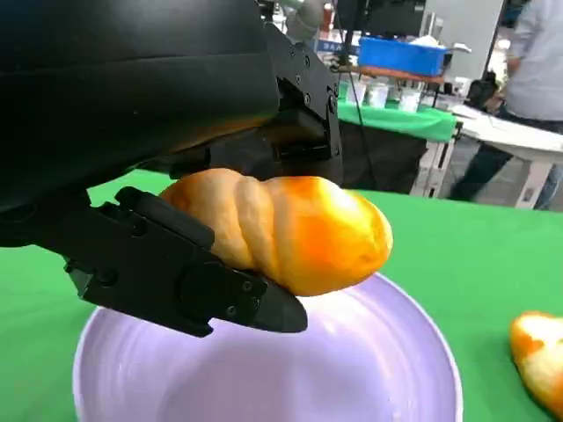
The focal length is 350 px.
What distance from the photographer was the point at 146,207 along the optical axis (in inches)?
3.44

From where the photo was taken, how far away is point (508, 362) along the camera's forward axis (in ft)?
0.741

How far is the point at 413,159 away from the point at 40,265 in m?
0.915

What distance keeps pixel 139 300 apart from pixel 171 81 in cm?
5.4

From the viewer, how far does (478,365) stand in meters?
0.221

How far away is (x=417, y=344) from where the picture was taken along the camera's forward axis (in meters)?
0.203

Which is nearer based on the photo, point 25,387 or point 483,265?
point 25,387

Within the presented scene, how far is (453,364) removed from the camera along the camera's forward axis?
0.176 metres

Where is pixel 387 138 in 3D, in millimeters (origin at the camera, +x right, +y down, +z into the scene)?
(276, -203, 946)

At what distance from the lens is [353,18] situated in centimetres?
229.8

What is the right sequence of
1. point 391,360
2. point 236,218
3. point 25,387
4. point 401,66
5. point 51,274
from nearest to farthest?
1. point 236,218
2. point 25,387
3. point 391,360
4. point 51,274
5. point 401,66

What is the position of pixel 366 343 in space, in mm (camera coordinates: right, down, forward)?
(51, 85, 222)

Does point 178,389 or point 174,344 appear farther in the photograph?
point 174,344

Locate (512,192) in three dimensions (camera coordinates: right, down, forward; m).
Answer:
(0.763, -0.069, 1.159)

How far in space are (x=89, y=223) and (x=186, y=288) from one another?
31 millimetres

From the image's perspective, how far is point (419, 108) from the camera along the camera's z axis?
986 mm

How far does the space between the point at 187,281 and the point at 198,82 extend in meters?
0.052

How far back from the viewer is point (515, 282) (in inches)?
12.72

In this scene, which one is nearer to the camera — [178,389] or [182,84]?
[182,84]

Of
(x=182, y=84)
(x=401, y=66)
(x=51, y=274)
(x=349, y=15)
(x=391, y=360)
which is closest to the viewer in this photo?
(x=182, y=84)

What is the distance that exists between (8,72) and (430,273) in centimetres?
33.1

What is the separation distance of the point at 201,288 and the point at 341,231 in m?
0.051

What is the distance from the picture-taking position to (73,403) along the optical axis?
0.167 meters
